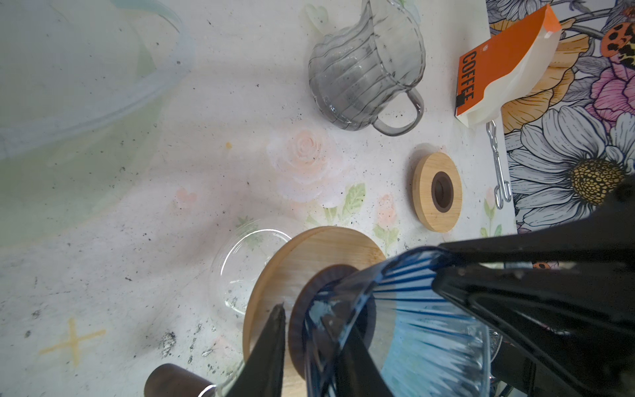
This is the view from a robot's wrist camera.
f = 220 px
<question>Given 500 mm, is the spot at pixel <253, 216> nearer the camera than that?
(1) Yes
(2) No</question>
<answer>(1) Yes</answer>
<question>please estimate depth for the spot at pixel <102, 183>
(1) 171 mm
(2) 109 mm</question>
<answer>(1) 171 mm</answer>
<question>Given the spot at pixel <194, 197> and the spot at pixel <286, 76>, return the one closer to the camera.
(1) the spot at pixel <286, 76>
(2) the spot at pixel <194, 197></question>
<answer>(2) the spot at pixel <194, 197></answer>
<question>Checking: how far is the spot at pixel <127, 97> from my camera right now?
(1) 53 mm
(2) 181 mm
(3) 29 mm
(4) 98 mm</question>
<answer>(2) 181 mm</answer>
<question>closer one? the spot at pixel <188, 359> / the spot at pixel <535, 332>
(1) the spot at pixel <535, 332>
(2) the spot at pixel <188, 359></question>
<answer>(1) the spot at pixel <535, 332></answer>
